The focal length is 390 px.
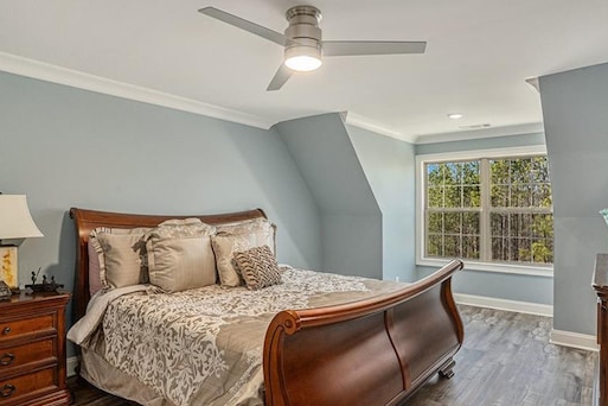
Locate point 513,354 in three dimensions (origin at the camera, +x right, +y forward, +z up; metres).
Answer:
(1.89, 3.47, -1.36)

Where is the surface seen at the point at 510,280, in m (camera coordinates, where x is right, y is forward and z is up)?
(2.70, 5.06, -1.02)

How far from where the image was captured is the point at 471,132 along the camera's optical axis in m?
5.36

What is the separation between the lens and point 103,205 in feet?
11.1

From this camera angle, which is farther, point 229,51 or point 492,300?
point 492,300

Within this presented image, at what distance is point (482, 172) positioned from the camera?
5423 millimetres

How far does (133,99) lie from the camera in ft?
11.8

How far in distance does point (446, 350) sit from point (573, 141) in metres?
2.04

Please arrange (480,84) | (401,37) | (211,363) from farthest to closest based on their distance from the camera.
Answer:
(480,84) → (401,37) → (211,363)

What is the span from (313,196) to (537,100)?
294 centimetres

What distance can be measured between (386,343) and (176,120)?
2.90m

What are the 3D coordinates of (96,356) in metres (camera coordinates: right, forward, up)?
(-1.46, 2.82, -1.08)

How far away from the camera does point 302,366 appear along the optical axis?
1.75 metres

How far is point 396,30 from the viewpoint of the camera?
233 centimetres

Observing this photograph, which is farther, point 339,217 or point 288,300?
point 339,217

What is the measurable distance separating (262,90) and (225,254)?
1.50 m

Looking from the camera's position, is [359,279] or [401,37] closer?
[401,37]

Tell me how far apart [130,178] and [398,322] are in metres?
2.61

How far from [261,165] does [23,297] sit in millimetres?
2758

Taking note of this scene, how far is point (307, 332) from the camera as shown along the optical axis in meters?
1.79

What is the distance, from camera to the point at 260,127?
4800mm

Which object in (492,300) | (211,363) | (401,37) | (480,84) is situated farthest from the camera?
(492,300)

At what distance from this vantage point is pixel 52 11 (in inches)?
85.3
